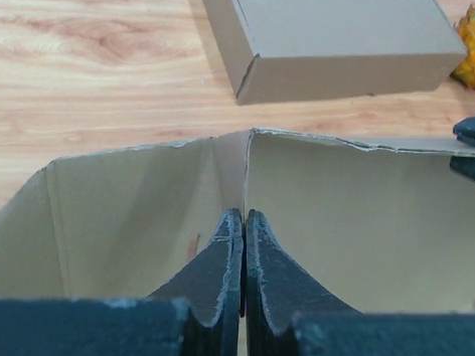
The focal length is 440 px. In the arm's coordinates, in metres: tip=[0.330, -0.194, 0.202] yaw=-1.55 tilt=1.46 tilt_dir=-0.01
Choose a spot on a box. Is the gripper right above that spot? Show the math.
Box: pixel (330, 24)
Where the gripper would land: (170, 332)
Offset right in the image ≈ 0.120 m
Offset up in the image ≈ 0.282 m
Image right, in the arm's axes = (cos(yaw), sin(yaw)) = (cos(-1.55), sin(-1.55)) = (0.021, -1.000)
Image up, in the arm's axes = (-sin(yaw), cos(yaw)) = (1.000, 0.021)
Move = offset right × image right + offset up × image up = 0.120 × (0.021, -1.000) + 0.282 × (1.000, 0.021) = (0.285, -0.114) m
Goal = tip + move = (0.330, -0.194) + (0.285, -0.114) = (0.615, -0.308) m
Distance to move = √(0.285² + (-0.114)²) = 0.307 m
Lined up (within 0.02 m)? 0.307 ≥ 0.02, so no
